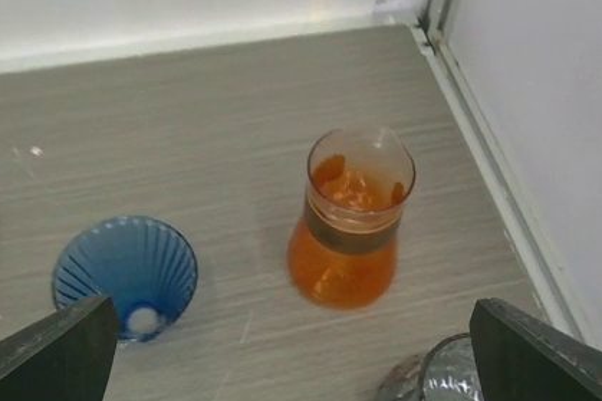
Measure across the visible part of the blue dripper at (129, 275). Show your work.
True size ≈ 9.4 cm
Endpoints: (69, 243), (187, 306)
Size in the image = √((187 − 69)² + (306 − 243)²) = 134 px
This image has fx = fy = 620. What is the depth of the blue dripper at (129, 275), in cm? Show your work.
Distance = focal length × true size ÷ size in the image = 620 × 9.4 ÷ 134 = 43.5 cm
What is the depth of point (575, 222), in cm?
53.2
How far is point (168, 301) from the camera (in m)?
0.43
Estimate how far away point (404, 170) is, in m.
0.42
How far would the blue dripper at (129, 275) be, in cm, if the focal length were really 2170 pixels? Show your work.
Distance = focal length × true size ÷ size in the image = 2170 × 9.4 ÷ 134 = 152.2 cm
